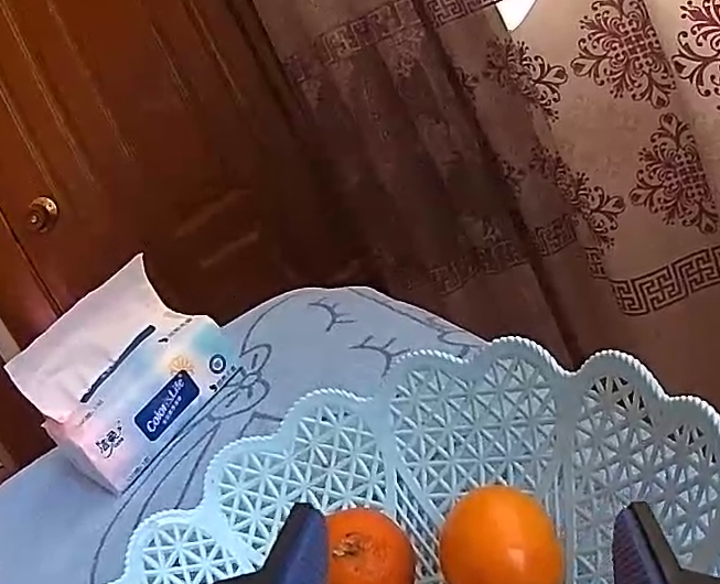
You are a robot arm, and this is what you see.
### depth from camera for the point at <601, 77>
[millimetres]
665 millimetres.

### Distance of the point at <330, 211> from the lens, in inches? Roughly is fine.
56 inches.

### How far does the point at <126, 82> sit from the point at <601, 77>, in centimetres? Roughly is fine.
98 centimetres.

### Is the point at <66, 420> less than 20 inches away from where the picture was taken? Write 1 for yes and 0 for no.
1

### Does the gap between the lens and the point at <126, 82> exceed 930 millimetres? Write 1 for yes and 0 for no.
1

